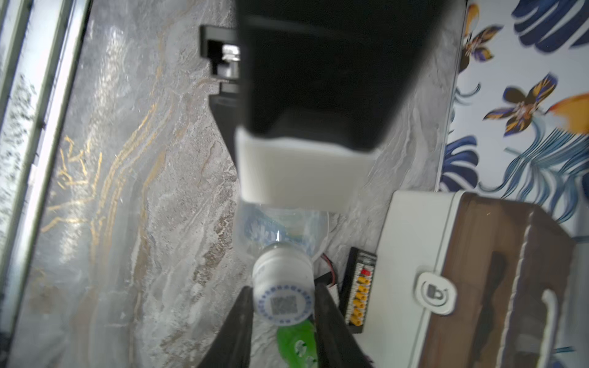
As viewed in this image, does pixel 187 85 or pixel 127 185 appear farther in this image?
pixel 187 85

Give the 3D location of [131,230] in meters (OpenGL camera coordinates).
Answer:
(-0.196, -0.060, -0.263)

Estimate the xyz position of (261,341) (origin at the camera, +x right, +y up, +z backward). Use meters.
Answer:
(-0.040, -0.253, -0.347)

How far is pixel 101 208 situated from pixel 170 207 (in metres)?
0.073

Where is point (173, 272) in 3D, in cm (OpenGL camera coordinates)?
(-15.5, -11.9, -28.5)

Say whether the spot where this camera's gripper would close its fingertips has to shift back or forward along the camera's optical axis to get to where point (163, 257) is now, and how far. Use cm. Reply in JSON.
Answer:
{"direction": "forward", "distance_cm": 18.4}

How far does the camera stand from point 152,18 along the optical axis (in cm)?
26.1

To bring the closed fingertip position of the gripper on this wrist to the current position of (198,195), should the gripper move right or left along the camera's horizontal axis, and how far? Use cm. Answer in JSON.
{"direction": "left", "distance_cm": 12.4}

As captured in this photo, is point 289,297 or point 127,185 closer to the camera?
point 289,297

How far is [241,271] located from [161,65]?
0.966ft

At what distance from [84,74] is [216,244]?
25.0 centimetres

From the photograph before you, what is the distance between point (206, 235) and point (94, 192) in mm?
140

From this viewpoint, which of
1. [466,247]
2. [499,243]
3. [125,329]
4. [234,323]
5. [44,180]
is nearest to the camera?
[234,323]

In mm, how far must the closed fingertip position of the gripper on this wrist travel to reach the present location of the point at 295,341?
286

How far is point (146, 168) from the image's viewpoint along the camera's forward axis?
10.49 inches

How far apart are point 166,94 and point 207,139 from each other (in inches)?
2.88

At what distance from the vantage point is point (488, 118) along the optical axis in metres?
0.498

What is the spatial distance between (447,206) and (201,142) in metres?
0.413

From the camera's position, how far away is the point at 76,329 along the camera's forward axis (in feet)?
0.801

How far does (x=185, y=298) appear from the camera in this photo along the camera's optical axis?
11.54 inches

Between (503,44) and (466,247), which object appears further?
(503,44)

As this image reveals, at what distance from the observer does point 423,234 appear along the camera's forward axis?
0.371 metres

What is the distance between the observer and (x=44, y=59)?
8.74 inches

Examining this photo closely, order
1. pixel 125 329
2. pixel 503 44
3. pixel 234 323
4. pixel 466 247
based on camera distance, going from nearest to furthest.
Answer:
1. pixel 234 323
2. pixel 125 329
3. pixel 466 247
4. pixel 503 44

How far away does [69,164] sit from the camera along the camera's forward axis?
23.5 centimetres

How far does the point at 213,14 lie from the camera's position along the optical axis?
292 millimetres

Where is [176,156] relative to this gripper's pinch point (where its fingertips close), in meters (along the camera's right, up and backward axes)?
(-0.148, 0.081, -0.185)
